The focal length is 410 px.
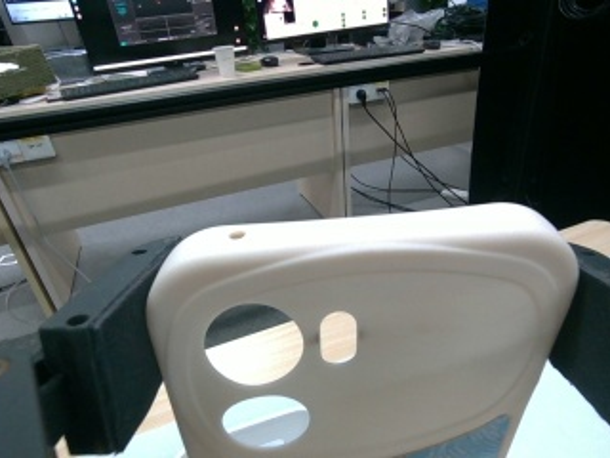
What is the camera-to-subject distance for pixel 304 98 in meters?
1.543

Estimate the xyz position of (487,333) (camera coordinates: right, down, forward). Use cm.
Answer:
(3.7, 2.1, 8.2)

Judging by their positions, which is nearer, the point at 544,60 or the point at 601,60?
the point at 601,60

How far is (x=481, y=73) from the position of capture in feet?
4.058

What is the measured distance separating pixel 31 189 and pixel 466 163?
2163 mm

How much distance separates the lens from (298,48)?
180.6cm

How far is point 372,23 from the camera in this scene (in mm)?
1845

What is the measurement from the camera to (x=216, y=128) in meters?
1.500

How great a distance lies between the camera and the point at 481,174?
55.61 inches

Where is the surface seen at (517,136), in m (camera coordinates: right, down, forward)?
(0.700, -0.304, 1.327)

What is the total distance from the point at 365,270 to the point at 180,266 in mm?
33

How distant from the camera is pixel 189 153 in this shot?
4.964ft

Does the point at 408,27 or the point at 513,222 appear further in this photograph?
the point at 408,27

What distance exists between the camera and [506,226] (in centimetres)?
7.7

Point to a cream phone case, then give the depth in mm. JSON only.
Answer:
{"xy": [366, 315], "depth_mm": 79}

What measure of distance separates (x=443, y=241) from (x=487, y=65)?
1356mm

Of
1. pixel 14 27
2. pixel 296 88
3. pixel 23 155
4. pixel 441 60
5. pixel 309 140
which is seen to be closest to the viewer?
pixel 296 88

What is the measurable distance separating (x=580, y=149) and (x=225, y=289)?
1.450m
